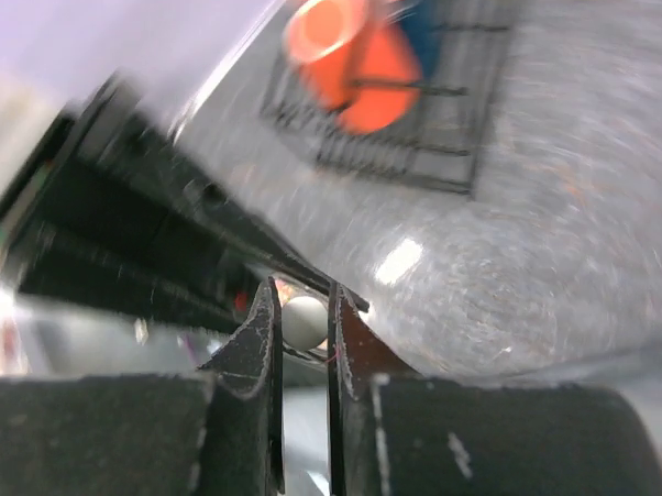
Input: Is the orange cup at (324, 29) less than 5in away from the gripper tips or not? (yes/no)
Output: no
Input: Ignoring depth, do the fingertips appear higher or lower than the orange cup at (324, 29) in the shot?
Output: lower
